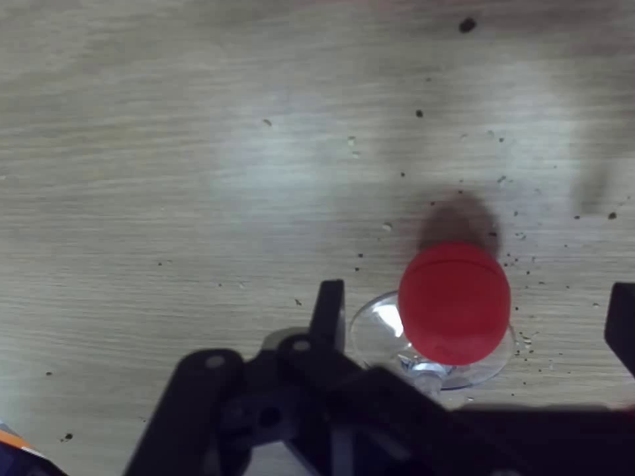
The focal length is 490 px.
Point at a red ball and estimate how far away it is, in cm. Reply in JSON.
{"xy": [456, 286], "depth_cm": 16.3}
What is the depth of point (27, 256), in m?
0.222
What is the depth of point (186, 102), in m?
0.159
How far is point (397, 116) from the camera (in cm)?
15.4
